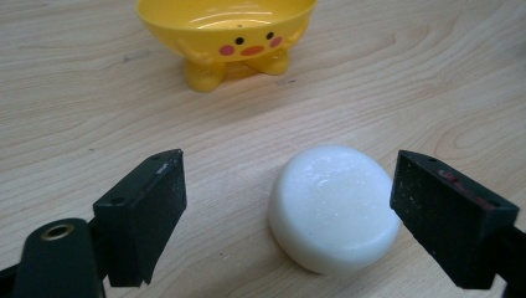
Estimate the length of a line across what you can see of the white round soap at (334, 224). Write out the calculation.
Real size ≈ 6.5 cm
Edges: (334, 145), (334, 273)
Size in pixels = 273 - 145 = 128 px
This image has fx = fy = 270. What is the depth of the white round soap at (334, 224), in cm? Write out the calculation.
Distance from the camera = focal length × real size / size in pixels = 270 × 6.5 / 128 = 13.7 cm
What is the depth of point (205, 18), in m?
0.21
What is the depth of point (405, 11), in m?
0.30
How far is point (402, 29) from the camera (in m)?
0.28
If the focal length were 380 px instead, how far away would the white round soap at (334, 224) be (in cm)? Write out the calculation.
Distance from the camera = focal length × real size / size in pixels = 380 × 6.5 / 128 = 19.3 cm
